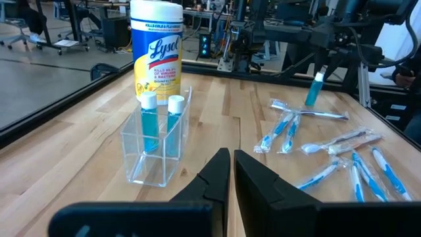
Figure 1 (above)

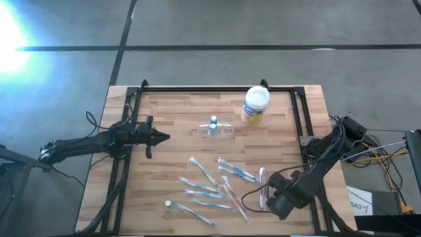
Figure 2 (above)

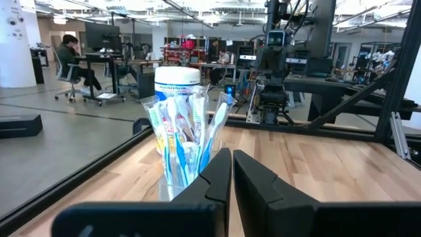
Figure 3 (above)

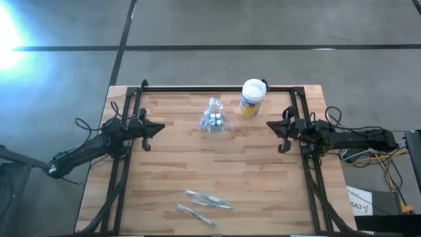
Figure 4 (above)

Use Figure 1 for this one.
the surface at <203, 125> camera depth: 44.7 cm
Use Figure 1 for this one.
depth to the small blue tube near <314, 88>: 55.1 cm
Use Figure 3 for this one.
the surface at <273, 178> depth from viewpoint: 7.3 cm
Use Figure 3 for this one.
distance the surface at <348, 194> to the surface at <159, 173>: 39.0 cm
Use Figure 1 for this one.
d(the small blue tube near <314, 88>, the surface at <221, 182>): 55.7 cm
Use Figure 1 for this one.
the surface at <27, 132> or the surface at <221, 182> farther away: The surface at <27, 132>
